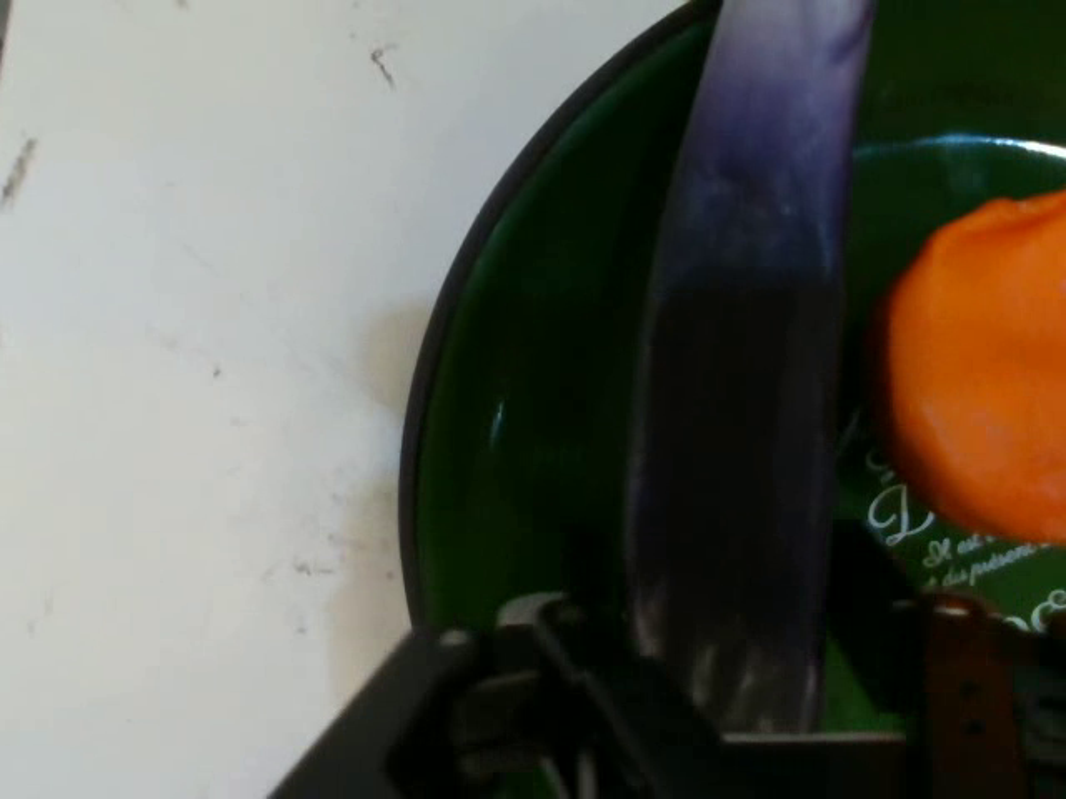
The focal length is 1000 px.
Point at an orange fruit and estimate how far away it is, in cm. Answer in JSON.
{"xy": [983, 375], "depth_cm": 16.6}
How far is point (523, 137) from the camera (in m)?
0.230
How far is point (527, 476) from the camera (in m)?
0.222
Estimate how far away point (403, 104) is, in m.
0.234
